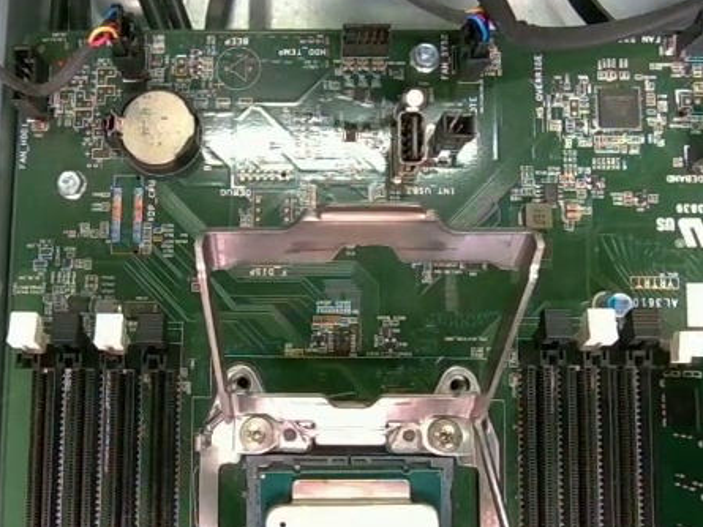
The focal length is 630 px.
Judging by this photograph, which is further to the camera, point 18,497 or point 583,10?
point 583,10

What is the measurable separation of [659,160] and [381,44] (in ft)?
0.262

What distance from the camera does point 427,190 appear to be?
0.555ft

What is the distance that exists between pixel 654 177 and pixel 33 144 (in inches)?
6.53

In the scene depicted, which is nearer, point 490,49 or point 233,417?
point 233,417

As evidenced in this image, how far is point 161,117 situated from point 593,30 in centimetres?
11.4

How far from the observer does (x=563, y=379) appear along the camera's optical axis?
15.9 centimetres

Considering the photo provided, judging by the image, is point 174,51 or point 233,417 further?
point 174,51

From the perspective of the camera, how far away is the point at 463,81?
174mm

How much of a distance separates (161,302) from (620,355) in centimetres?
11.5

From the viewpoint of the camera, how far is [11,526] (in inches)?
5.76

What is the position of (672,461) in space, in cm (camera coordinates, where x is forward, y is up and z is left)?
(15.1, -4.7, -7.6)

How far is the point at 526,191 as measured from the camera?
0.171 m

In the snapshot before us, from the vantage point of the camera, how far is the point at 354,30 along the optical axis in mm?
171

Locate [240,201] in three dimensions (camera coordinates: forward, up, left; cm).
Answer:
(16.5, 1.6, 2.9)

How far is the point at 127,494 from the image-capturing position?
0.491ft

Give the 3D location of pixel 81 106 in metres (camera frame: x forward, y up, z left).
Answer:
(0.166, 0.043, 0.073)

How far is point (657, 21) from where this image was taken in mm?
173

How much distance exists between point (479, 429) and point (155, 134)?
11.1 cm

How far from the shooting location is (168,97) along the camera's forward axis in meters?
0.162

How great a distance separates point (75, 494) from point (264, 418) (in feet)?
0.171
